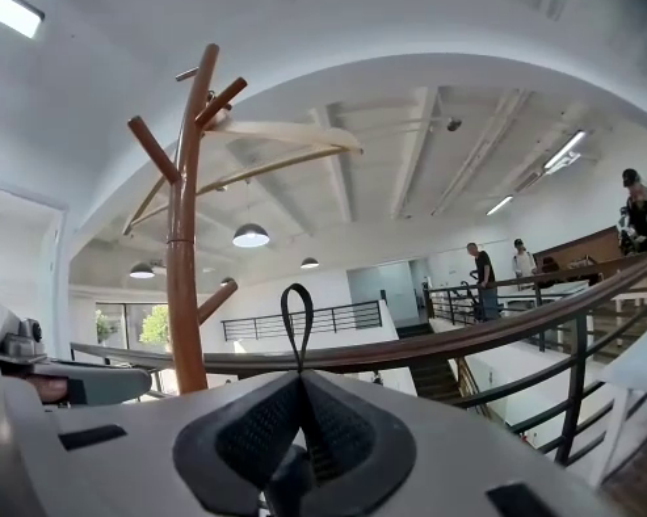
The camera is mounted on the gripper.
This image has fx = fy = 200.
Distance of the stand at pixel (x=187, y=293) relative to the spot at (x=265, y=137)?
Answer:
0.21 metres
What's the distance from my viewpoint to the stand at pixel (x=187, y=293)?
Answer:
0.18 metres
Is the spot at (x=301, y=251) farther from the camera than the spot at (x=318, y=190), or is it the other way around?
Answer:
The spot at (x=301, y=251)
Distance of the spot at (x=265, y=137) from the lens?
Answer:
0.23 metres
